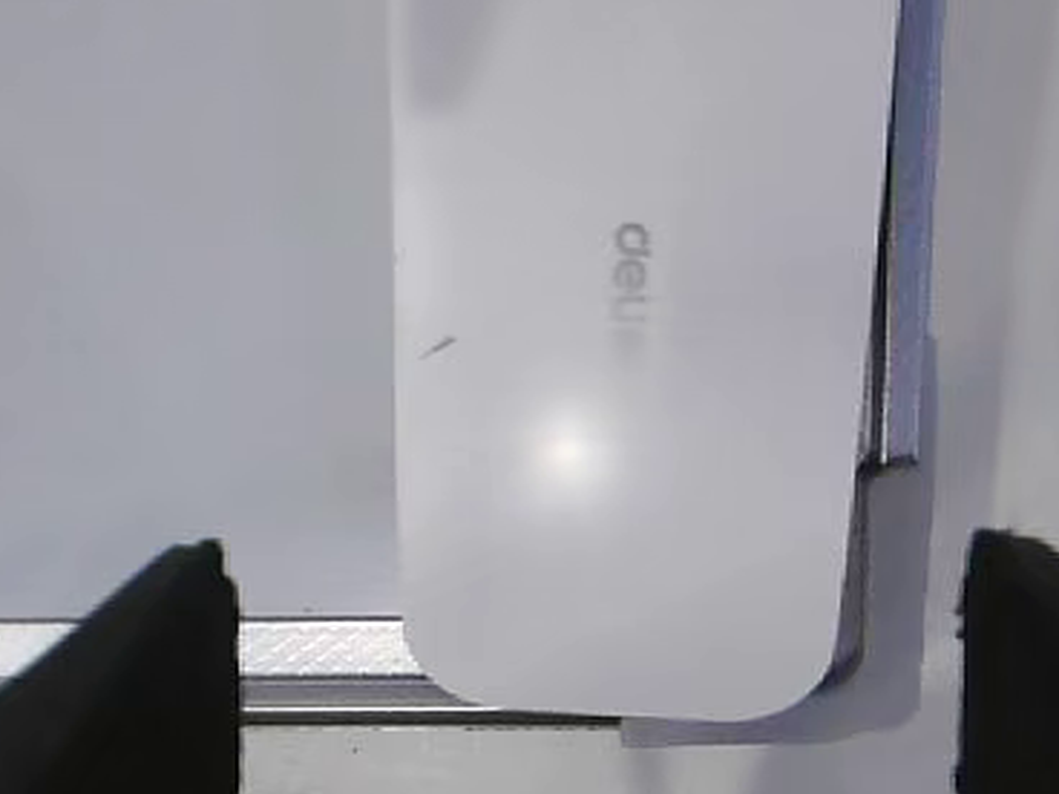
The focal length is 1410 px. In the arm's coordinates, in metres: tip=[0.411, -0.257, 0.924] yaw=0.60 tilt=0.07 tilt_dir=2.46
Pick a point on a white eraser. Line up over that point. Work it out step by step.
White eraser: pixel (646, 214)
Spot straight below the gripper: (591, 355)
Offset right in the picture: about 0.007 m
Offset up in the picture: about 0.019 m
Picture right, in the arm's axes = (cos(yaw), sin(yaw)) = (cos(0.60), sin(0.60)) = (0.825, 0.565)
Picture up, in the arm's axes = (-sin(yaw), cos(yaw)) = (-0.565, 0.825)
Move = offset right * picture right + offset up * picture up = 0.007 * (0.825, 0.565) + 0.019 * (-0.565, 0.825) = (-0.005, 0.020) m
Goal = tip + move = (0.411, -0.257) + (-0.005, 0.020) = (0.406, -0.237) m
Distance to move = sqrt((-0.005)^2 + 0.020^2) = 0.021 m
Lined up already (within 0.02 m)? 0.021 >= 0.02, so no
